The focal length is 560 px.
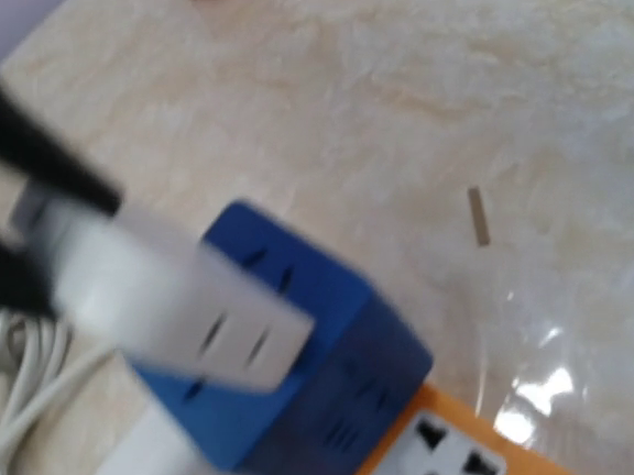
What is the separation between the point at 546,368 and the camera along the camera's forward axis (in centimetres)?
19.4

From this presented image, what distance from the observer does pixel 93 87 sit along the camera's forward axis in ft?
1.434

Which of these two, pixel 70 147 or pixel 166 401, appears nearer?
pixel 166 401

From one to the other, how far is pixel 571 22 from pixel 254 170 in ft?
0.630

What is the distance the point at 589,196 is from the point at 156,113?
0.921 feet

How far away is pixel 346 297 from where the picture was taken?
13.4cm

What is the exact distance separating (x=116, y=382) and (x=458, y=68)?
24.1 centimetres

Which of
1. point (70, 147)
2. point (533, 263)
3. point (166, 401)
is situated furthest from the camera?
point (70, 147)

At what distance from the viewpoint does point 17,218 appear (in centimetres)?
10.3

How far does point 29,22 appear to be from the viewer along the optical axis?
60.3cm

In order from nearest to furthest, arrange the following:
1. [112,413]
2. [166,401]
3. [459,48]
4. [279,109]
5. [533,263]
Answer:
[166,401]
[533,263]
[112,413]
[459,48]
[279,109]

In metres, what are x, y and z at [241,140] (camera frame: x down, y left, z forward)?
(-0.057, 0.044, 0.325)

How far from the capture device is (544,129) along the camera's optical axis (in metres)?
0.249

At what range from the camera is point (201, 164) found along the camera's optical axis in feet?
1.073

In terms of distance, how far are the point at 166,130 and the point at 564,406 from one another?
288 mm

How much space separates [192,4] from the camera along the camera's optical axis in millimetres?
447

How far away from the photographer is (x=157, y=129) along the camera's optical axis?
36.5cm

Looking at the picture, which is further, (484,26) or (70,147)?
(70,147)

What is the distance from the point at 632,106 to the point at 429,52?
0.380ft

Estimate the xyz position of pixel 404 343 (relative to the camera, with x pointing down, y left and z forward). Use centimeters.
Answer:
(2.9, -2.4, 15.4)

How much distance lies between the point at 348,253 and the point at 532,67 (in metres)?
0.136

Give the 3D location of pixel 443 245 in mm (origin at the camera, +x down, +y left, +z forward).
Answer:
(4, -54, 238)

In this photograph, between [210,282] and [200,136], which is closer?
[210,282]
